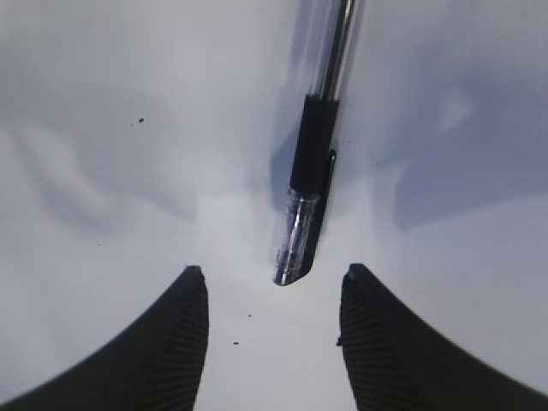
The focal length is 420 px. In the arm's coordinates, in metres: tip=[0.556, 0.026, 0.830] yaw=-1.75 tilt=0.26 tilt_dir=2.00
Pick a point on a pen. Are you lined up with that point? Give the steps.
Pen: at (310, 171)
Spot straight below the gripper: (286, 224)
Gap right in the image ≈ 0.007 m
Gap up in the image ≈ 0.022 m
Image right, in the arm's axes = (cos(yaw), sin(yaw)) = (cos(-1.75), sin(-1.75)) = (-0.178, -0.984)
Image up, in the arm's axes = (-sin(yaw), cos(yaw)) = (0.984, -0.178)
Move = gap right * image right + gap up * image up = 0.007 * (-0.178, -0.984) + 0.022 * (0.984, -0.178) = (0.020, -0.011) m
Target = tip + move = (0.556, 0.026) + (0.020, -0.011) = (0.576, 0.015) m
Distance to move = sqrt(0.020^2 + (-0.011)^2) = 0.023 m
Lined up (within 0.02 m)? 0.023 >= 0.02, so no
